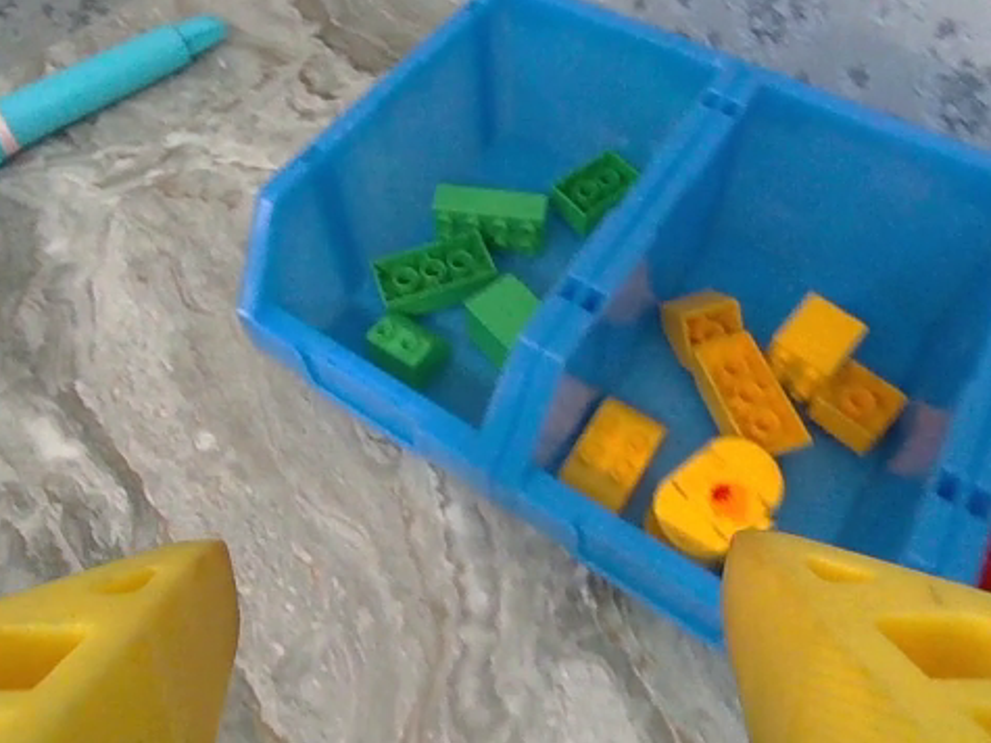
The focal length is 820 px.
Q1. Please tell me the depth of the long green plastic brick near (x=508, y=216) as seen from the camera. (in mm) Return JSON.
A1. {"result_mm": 459}

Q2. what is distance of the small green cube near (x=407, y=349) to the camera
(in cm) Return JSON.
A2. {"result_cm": 41.1}

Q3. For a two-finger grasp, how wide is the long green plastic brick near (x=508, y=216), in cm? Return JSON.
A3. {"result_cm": 2.9}

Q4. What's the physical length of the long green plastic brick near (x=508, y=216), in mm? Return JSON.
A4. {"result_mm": 63}

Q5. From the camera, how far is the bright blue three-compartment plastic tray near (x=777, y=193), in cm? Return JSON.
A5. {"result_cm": 43.1}

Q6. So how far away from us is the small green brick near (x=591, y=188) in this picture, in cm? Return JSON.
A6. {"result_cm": 48.6}

